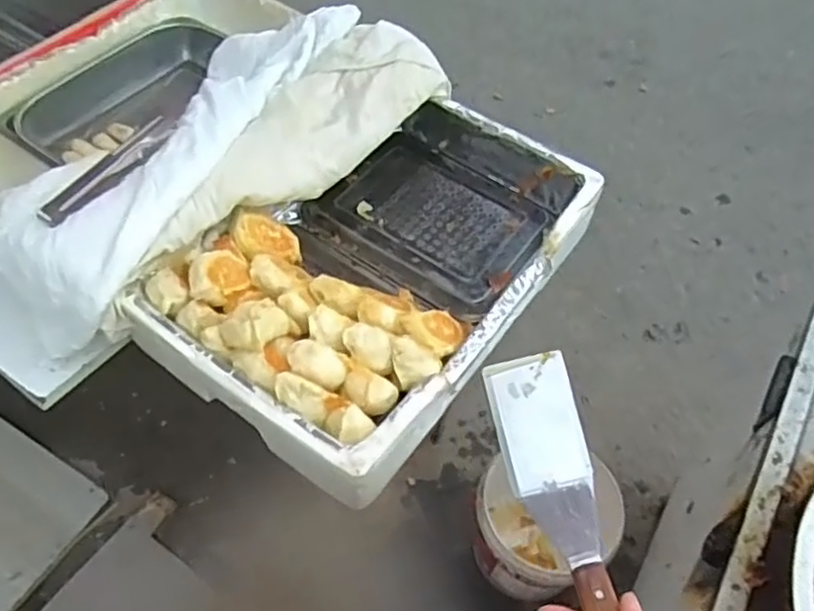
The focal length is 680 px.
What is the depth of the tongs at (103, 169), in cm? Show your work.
Edge pixels: (45, 222), (173, 121)
Real span ≈ 20.8 cm
Span in the image = sqrt((173 - 45)^2 + (222 - 121)^2) = 163 px
Distance = focal length * real span / span in the image = 680 * 20.8 / 163 = 86.8 cm
